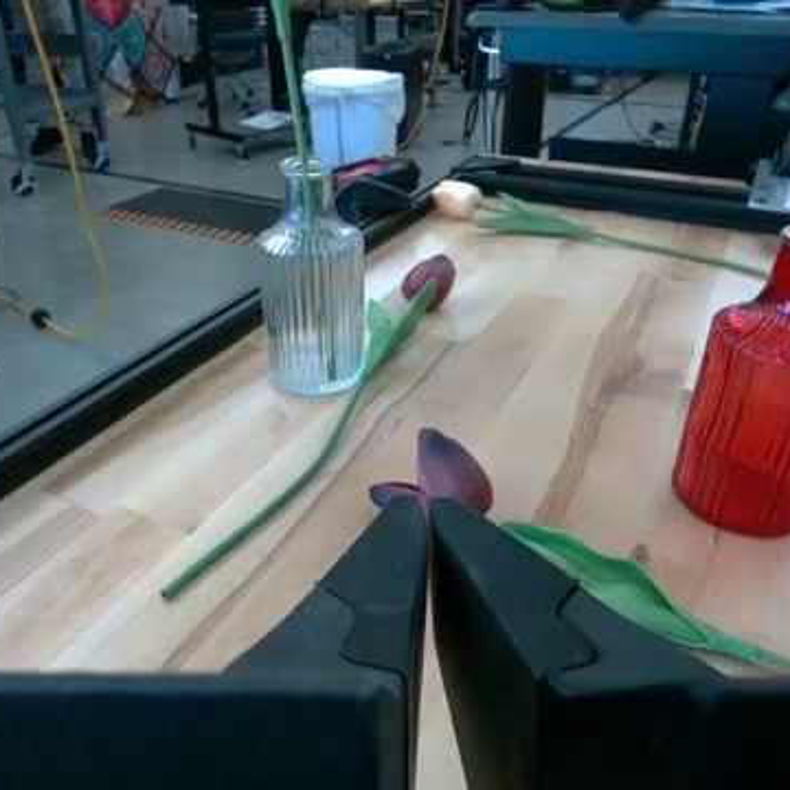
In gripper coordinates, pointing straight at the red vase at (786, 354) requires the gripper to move down.
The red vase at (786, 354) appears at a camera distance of 28cm.
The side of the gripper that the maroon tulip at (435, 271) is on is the right.
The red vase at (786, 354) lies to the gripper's right.
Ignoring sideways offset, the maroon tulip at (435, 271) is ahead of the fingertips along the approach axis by 41cm.
